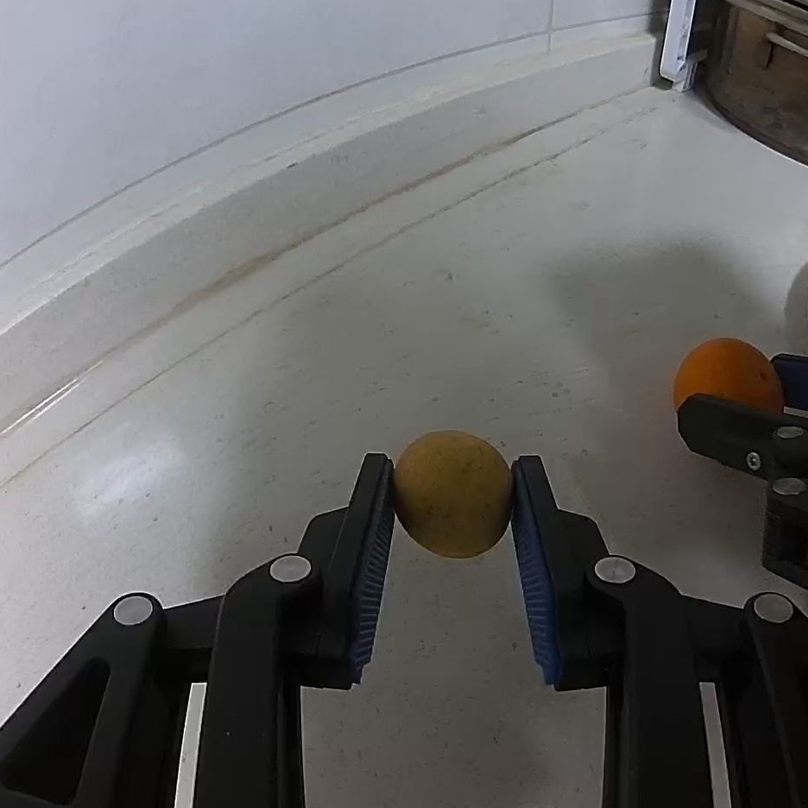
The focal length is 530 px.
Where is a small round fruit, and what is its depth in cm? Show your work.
Location: (450, 476)
Edge pixels: (452, 431), (452, 558)
Size in pixels = 558 − 431 = 127 px
Real size ≈ 2.7 cm
Depth = focal length × real size ÷ size in pixels = 530 × 2.7 ÷ 127 = 11.3 cm
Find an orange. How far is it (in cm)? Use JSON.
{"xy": [723, 367], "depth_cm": 15.0}
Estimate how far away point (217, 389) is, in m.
0.186
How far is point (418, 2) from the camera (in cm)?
22.6
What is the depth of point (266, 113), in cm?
21.0
